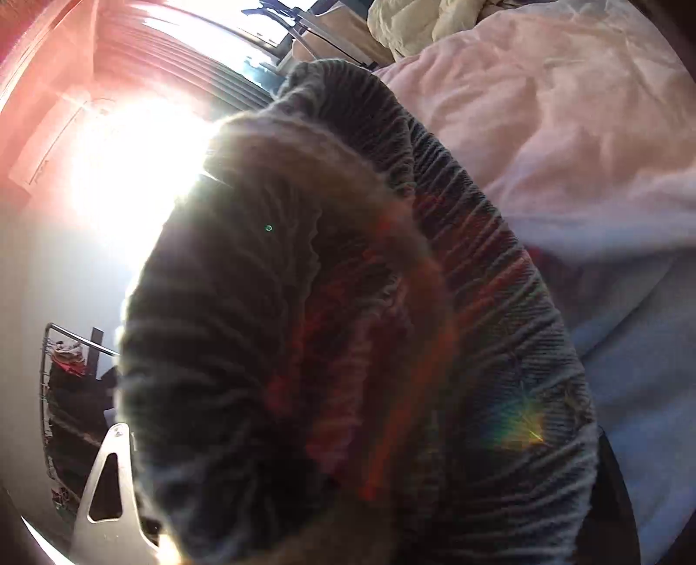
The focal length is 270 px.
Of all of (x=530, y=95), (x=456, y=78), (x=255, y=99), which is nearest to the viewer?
(x=530, y=95)

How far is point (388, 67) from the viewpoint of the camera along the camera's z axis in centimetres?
25.5

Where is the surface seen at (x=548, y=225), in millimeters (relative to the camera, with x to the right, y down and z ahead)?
(82, -28, 87)

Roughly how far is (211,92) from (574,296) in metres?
1.987

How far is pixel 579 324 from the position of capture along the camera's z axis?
2.78 inches

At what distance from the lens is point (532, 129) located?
0.105 metres

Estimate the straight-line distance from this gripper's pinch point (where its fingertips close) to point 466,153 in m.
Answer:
0.142

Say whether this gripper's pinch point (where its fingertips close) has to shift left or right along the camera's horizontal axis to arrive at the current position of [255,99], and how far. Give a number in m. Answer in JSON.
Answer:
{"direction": "left", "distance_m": 0.594}

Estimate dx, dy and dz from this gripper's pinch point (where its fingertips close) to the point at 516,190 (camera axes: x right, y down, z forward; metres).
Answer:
(0.079, -0.086, -0.023)

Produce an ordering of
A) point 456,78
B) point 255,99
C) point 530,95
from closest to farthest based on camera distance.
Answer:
1. point 530,95
2. point 456,78
3. point 255,99

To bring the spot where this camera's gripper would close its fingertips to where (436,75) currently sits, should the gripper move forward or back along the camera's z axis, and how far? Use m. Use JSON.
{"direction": "forward", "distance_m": 0.046}

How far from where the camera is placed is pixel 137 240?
1.214 meters

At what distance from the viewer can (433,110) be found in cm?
17.1

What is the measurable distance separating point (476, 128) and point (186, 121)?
2.137 metres

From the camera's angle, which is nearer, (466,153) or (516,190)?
(516,190)

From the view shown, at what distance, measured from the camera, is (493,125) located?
0.126 m

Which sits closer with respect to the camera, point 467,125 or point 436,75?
point 467,125

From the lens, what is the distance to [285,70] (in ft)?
3.587

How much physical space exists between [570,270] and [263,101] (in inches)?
68.75

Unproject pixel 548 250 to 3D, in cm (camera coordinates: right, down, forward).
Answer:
(7.7, -1.7, 8.4)

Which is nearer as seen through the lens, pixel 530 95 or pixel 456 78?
pixel 530 95

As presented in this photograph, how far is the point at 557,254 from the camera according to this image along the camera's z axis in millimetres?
81

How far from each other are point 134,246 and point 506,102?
180.8 cm

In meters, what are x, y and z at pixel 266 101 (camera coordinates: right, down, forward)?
(-0.521, -1.141, 1.236)

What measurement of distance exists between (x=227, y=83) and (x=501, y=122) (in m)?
1.732

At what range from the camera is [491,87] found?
13.1 cm

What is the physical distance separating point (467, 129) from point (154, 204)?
1.821 m
